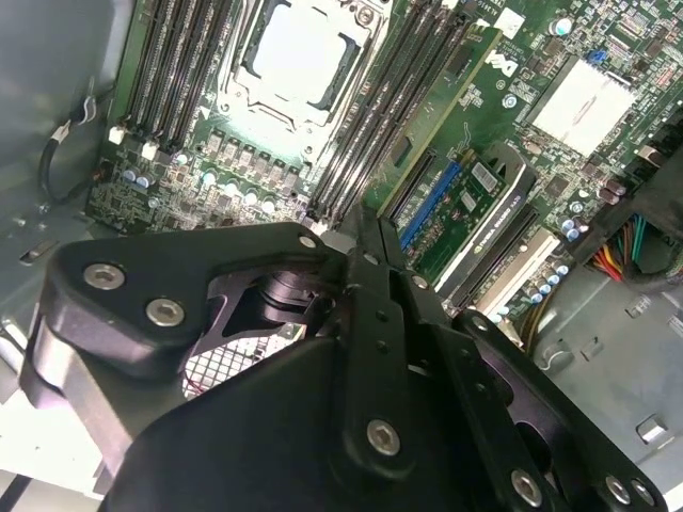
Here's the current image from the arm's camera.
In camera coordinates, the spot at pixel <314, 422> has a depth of 7.1 cm.
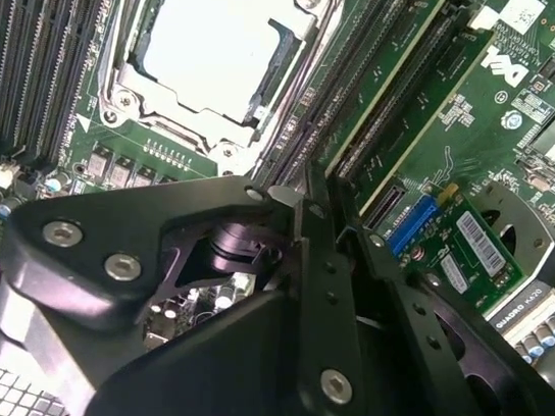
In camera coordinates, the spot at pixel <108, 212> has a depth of 8.4 cm.
